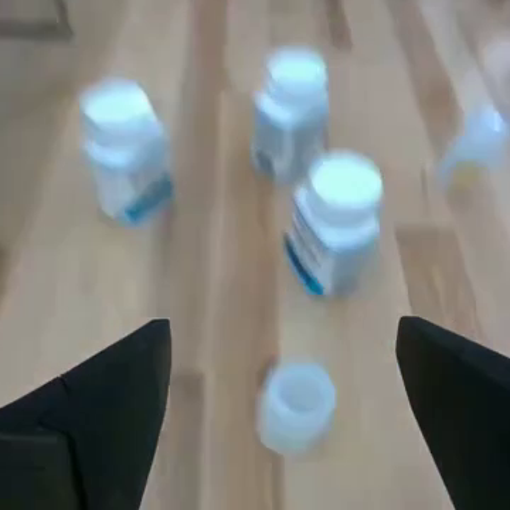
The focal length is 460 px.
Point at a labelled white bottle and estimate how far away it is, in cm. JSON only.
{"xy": [292, 97], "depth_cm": 29.6}
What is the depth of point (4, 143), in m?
0.363
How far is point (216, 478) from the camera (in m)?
0.236
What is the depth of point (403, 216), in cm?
34.3
